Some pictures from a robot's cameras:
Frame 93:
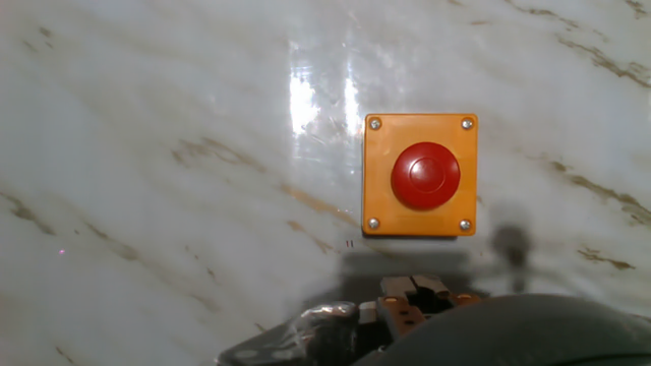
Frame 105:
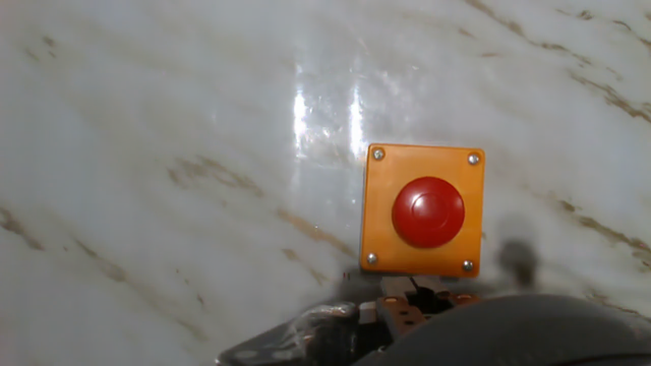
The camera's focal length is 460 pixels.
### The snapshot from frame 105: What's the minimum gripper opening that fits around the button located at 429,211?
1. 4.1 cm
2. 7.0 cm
1

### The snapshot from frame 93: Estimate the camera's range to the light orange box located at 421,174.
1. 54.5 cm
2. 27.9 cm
2

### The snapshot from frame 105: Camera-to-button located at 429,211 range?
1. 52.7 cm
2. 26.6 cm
2

